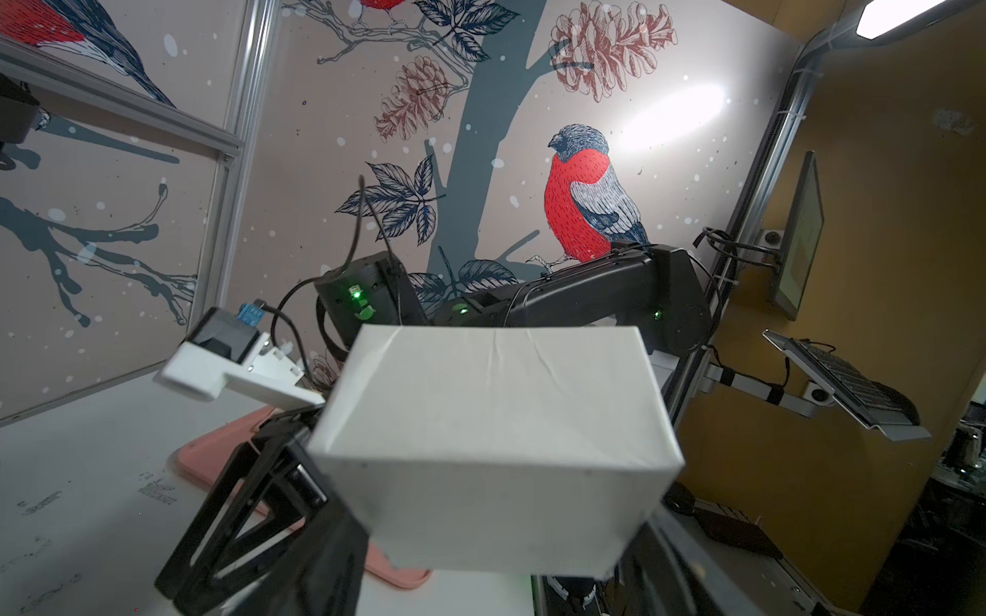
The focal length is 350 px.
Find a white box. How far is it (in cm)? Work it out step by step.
Location: (494, 445)
Edges: (308, 449), (680, 452)
Size in the image = √((680 − 308)² + (452 − 449)²) = 372 px
True size ≈ 7.1 cm
Depth = focal length × true size ÷ size in the image = 350 × 7.1 ÷ 372 = 6.7 cm
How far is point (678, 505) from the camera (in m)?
0.088
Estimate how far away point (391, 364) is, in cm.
8.1
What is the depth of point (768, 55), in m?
0.667
